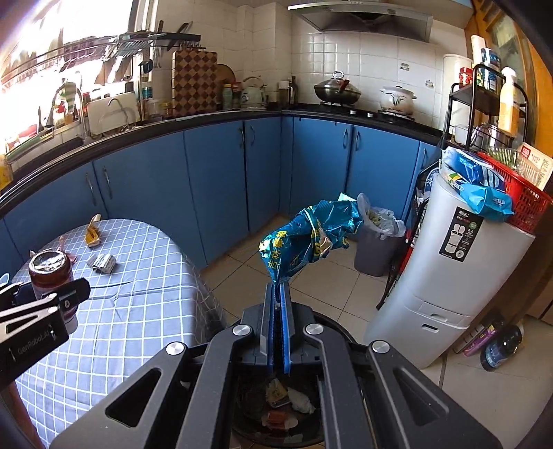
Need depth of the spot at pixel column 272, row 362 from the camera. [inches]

2.6 inches.

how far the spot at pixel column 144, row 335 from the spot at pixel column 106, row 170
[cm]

58.8 centimetres.

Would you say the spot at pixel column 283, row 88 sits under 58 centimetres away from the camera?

Nope.

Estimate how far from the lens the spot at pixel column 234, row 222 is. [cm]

118.5 centimetres.

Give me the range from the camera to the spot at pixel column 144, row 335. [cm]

20.2 centimetres.

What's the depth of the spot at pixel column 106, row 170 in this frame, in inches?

19.6 inches.

